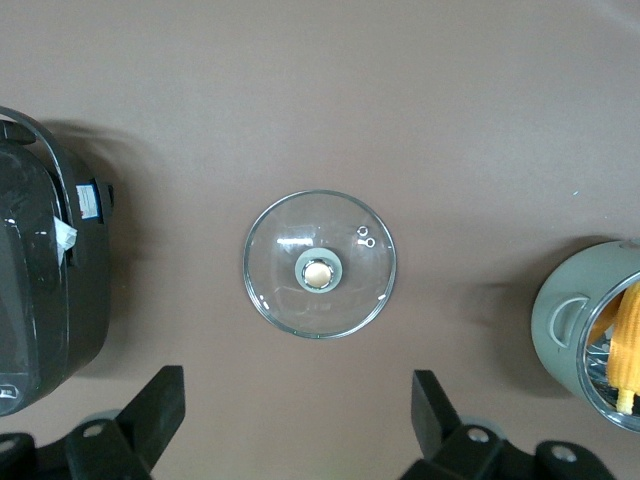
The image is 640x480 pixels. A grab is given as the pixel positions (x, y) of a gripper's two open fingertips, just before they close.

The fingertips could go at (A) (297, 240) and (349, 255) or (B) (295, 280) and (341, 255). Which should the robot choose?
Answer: B

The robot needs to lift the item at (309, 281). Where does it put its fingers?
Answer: [[289, 264], [347, 273]]

